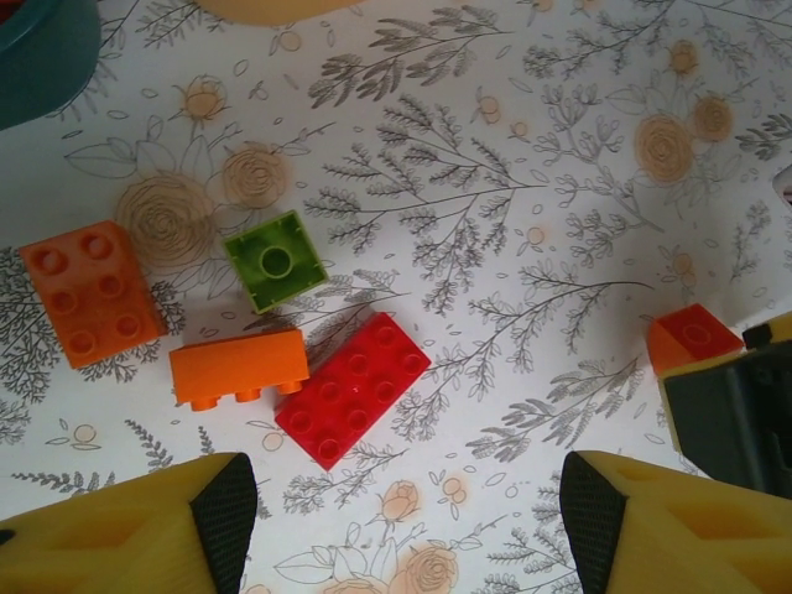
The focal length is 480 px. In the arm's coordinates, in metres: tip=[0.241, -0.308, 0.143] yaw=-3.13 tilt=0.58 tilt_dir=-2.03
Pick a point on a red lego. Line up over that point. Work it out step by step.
Red lego: at (359, 384)
Where the gripper would land: (333, 399)
Gap right in the image ≈ 0.011 m
Gap up in the image ≈ 0.006 m
Image right, in the arm's axes = (cos(yaw), sin(yaw)) = (cos(-3.13), sin(-3.13)) = (-1.000, -0.012)
Image up, in the arm's axes = (-sin(yaw), cos(yaw)) = (0.012, -1.000)
Move = gap right * image right + gap up * image up = 0.011 * (-1.000, -0.012) + 0.006 * (0.012, -1.000) = (-0.011, -0.006) m
New position = tip + move = (0.241, -0.308) + (-0.011, -0.006) = (0.230, -0.314) m
Length of the move = sqrt((-0.011)^2 + (-0.006)^2) = 0.013 m
Already lined up (within 0.02 m)? 0.013 < 0.02, so yes
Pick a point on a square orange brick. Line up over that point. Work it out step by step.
Square orange brick: at (89, 284)
Where the gripper would land: (333, 399)
Gap right in the image ≈ -0.089 m
Gap up in the image ≈ 0.046 m
Image right, in the arm's axes = (cos(yaw), sin(yaw)) = (cos(-3.13), sin(-3.13)) = (-1.000, -0.012)
Image up, in the arm's axes = (-sin(yaw), cos(yaw)) = (0.012, -1.000)
Move = gap right * image right + gap up * image up = -0.089 * (-1.000, -0.012) + 0.046 * (0.012, -1.000) = (0.090, -0.045) m
New position = tip + move = (0.241, -0.308) + (0.090, -0.045) = (0.331, -0.353) m
Length of the move = sqrt(0.090^2 + (-0.045)^2) = 0.101 m
Already lined up (within 0.02 m)? 0.101 >= 0.02, so no
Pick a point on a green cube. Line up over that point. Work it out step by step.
Green cube: at (274, 256)
Where the gripper would land: (333, 399)
Gap right in the image ≈ -0.023 m
Gap up in the image ≈ 0.057 m
Image right, in the arm's axes = (cos(yaw), sin(yaw)) = (cos(-3.13), sin(-3.13)) = (-1.000, -0.012)
Image up, in the arm's axes = (-sin(yaw), cos(yaw)) = (0.012, -1.000)
Move = gap right * image right + gap up * image up = -0.023 * (-1.000, -0.012) + 0.057 * (0.012, -1.000) = (0.024, -0.057) m
New position = tip + move = (0.241, -0.308) + (0.024, -0.057) = (0.265, -0.365) m
Length of the move = sqrt(0.024^2 + (-0.057)^2) = 0.062 m
Already lined up (within 0.02 m)? 0.062 >= 0.02, so no
